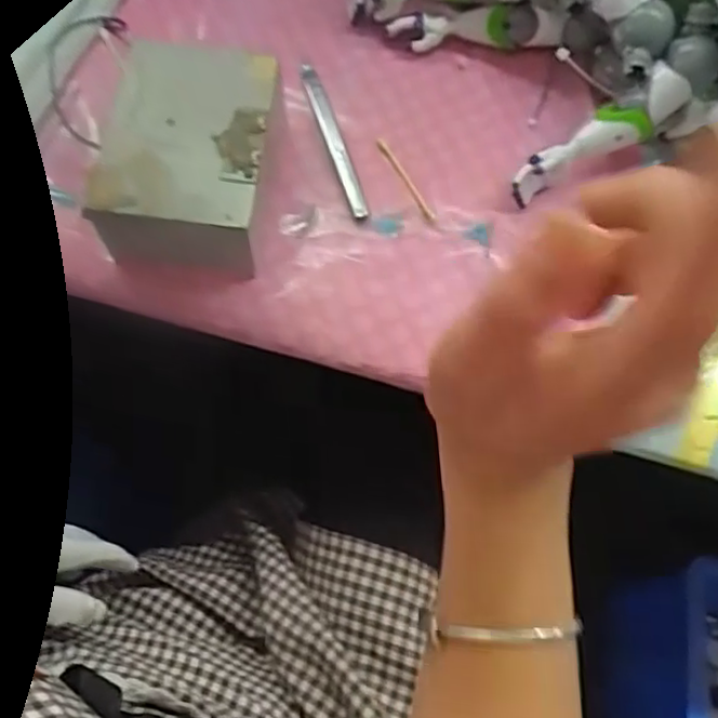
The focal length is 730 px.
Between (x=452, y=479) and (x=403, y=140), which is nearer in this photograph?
(x=452, y=479)

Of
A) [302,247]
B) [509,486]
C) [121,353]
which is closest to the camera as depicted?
[509,486]

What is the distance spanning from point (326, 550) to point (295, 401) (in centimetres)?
11.9

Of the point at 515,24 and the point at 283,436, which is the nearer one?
the point at 515,24

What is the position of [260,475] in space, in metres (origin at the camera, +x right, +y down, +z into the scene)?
(-0.083, 0.098, 0.611)

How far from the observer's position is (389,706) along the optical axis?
47.5cm

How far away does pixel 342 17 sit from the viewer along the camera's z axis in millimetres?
515

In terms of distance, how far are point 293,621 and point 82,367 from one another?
0.266 metres

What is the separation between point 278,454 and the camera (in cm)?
60.0

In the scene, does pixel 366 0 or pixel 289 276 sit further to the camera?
pixel 366 0

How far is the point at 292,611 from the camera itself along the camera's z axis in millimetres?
494

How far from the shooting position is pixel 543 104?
50.1 centimetres

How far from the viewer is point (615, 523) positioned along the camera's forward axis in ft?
2.658

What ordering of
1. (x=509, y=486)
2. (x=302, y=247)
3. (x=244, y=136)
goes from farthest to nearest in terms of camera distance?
(x=302, y=247) → (x=244, y=136) → (x=509, y=486)

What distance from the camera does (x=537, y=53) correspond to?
1.656ft

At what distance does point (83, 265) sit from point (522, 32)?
331 millimetres

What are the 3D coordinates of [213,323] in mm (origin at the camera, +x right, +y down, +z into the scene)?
(-90, -22, 450)

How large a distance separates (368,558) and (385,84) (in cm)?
32.4

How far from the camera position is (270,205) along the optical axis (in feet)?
1.585

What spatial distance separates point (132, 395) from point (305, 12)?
32.4 cm

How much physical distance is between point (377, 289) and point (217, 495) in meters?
0.276

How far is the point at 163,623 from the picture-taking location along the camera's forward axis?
54.5 cm

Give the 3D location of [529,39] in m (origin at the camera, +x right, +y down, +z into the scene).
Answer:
(0.117, -0.219, 0.500)
